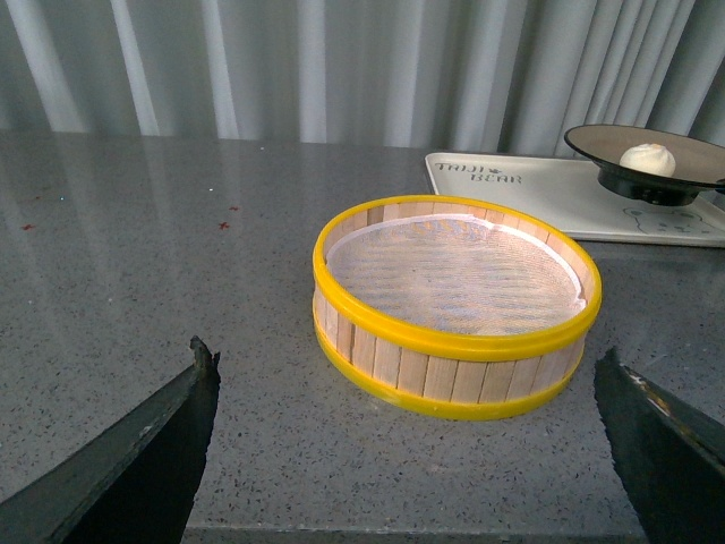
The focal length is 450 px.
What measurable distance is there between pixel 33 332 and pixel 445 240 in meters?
0.36

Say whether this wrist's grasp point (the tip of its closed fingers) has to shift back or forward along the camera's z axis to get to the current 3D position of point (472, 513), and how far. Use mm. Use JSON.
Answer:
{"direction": "forward", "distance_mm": 141}

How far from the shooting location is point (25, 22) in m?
0.68

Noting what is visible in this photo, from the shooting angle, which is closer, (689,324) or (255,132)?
(689,324)

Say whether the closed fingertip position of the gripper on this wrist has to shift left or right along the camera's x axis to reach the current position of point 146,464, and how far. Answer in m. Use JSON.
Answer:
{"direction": "left", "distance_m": 0.043}

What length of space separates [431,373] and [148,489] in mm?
223

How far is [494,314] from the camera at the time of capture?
348mm

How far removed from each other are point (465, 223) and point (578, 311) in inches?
6.02

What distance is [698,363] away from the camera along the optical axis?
1.171 feet

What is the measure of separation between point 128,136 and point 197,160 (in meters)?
0.19

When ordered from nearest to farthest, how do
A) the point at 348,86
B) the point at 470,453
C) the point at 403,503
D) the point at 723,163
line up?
the point at 403,503, the point at 470,453, the point at 723,163, the point at 348,86

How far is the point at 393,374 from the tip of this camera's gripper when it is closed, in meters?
0.19

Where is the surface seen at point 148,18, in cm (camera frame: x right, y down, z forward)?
(-32.9, -40.2, 69.2)

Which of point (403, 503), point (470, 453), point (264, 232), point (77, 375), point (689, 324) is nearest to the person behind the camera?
point (403, 503)

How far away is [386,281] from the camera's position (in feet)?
1.24

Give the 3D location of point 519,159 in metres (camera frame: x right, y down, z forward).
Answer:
(0.262, -0.199, 0.750)

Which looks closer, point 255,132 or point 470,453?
point 470,453

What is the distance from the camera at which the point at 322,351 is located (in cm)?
34.4

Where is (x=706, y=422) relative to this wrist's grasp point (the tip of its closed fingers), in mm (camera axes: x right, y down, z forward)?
(51, 3, -24)

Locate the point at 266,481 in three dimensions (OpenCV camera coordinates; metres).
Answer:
(-0.053, 0.114, 0.253)

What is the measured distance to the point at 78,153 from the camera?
2.295 ft

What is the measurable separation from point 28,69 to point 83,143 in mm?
147

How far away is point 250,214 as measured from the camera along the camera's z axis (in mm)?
542

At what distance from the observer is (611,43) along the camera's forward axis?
688mm

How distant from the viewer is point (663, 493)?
8.0cm

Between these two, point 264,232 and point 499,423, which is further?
point 264,232

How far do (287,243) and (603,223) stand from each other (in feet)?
1.29
